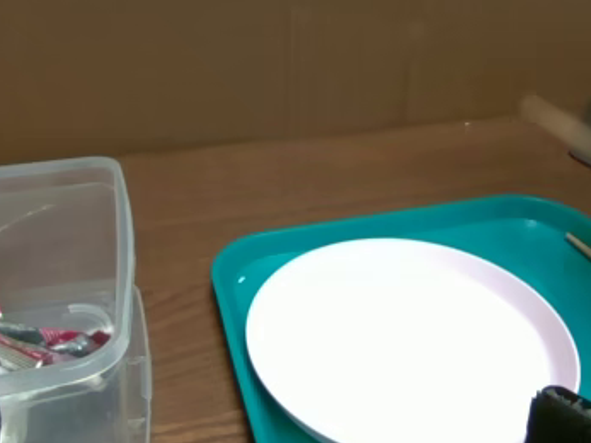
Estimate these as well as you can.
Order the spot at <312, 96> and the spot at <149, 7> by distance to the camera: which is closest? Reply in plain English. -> The spot at <149, 7> sits closer.
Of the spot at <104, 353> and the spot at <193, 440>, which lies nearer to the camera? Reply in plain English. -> The spot at <104, 353>, I think.
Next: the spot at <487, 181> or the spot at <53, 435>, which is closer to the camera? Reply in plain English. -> The spot at <53, 435> is closest.
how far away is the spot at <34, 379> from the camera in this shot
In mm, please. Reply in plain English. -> The spot at <34, 379> sits about 185 mm away.
